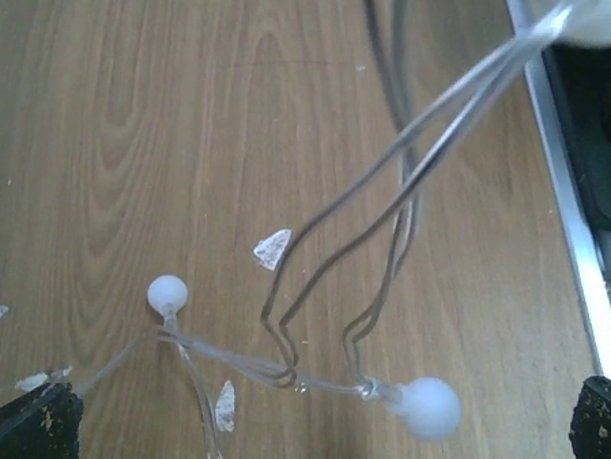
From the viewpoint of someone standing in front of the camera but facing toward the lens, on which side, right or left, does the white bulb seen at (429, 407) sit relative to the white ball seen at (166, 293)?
Left
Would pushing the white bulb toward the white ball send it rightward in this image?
No
